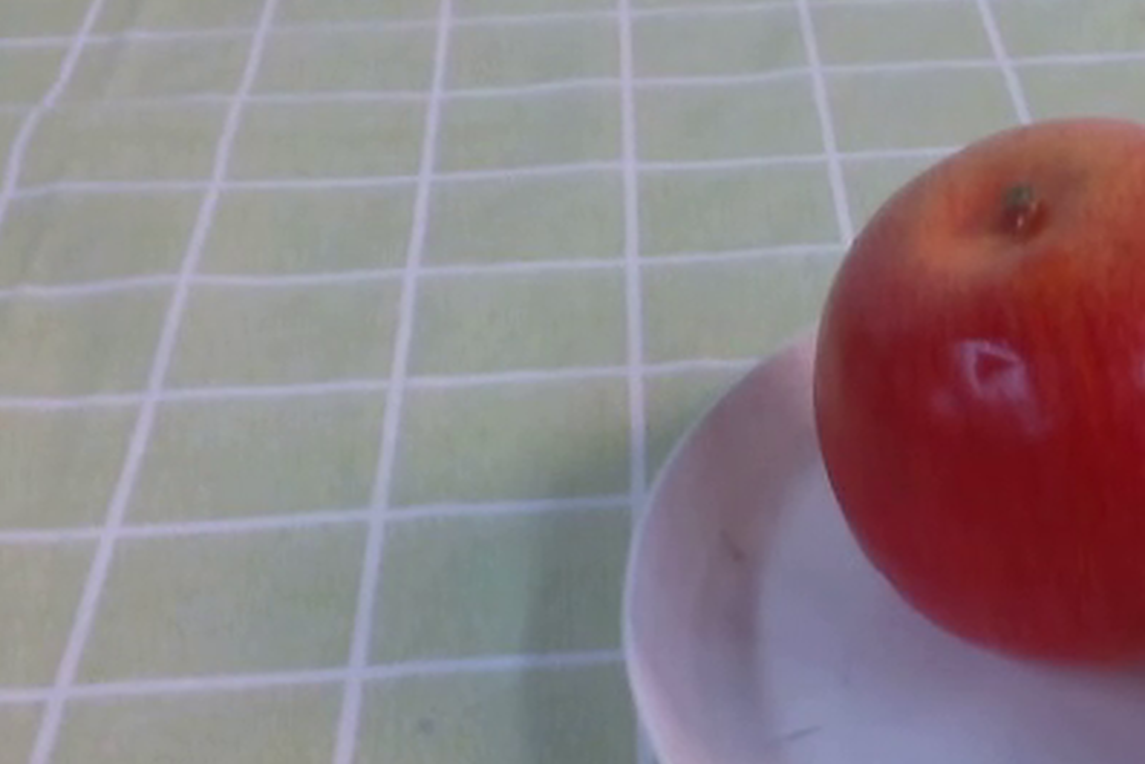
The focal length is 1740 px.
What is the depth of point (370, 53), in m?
0.456
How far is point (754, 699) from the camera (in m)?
0.278
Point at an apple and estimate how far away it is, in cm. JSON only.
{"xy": [1085, 356], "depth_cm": 22.7}
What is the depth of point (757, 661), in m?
0.285
